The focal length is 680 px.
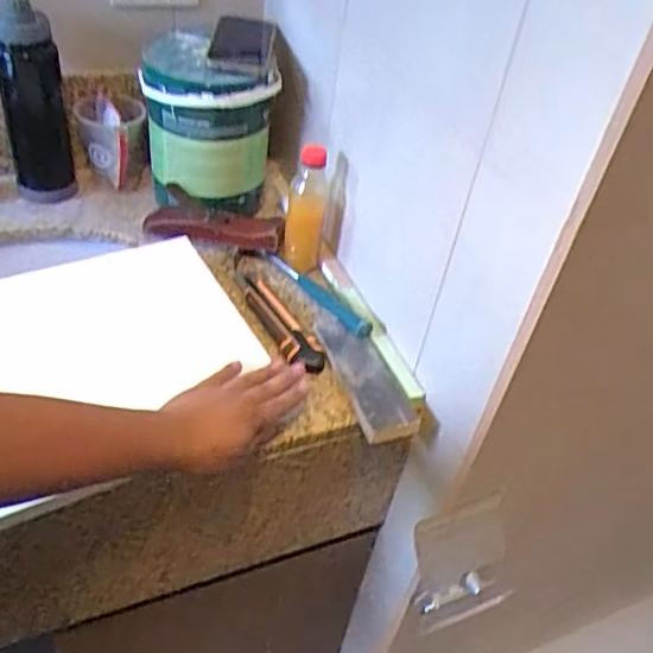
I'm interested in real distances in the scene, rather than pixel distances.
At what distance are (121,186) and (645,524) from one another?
3.805ft

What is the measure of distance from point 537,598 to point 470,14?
1252mm

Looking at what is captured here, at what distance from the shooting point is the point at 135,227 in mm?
981

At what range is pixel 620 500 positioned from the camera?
1.341 metres

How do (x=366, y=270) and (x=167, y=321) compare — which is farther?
(x=366, y=270)

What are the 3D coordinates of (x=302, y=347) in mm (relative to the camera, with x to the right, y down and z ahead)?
(-30, 25, 825)

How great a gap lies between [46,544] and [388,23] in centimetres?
72.4

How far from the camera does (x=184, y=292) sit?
3.019ft

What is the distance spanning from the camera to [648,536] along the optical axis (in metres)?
1.355

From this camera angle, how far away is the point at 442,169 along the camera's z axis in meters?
0.949

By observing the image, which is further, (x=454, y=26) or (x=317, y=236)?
(x=317, y=236)

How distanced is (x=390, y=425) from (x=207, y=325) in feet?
0.946

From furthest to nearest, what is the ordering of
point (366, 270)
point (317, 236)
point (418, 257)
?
point (366, 270) > point (418, 257) > point (317, 236)

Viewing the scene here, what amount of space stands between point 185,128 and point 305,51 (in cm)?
27.4

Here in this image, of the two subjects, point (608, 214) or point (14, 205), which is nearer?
point (608, 214)

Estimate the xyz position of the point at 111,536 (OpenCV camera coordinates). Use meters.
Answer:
(-0.227, 0.220, 0.716)

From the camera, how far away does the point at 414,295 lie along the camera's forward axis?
1139 mm

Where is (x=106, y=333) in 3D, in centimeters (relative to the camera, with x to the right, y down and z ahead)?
(-33.8, 1.0, 104.4)

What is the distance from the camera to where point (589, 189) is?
0.503 meters

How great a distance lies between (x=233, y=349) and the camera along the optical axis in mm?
849

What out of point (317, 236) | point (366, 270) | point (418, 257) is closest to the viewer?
point (317, 236)

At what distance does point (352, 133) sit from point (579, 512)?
2.877 feet

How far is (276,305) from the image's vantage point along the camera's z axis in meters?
0.870
